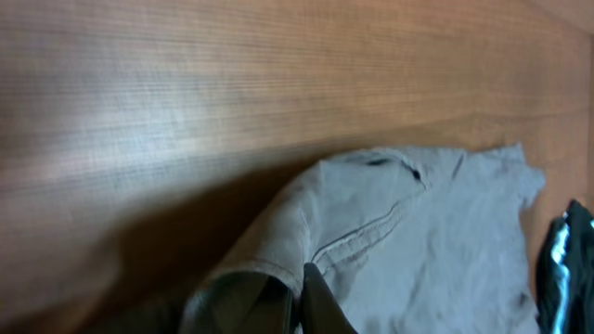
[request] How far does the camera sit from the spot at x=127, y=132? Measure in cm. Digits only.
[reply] 13.3
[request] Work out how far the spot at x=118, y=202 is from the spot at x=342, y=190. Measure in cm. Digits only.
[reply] 13.6
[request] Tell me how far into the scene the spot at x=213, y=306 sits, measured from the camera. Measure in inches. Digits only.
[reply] 4.6
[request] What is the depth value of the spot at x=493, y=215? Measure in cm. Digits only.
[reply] 39.0
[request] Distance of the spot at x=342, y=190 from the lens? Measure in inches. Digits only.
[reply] 8.3
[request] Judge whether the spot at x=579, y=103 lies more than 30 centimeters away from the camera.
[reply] Yes.
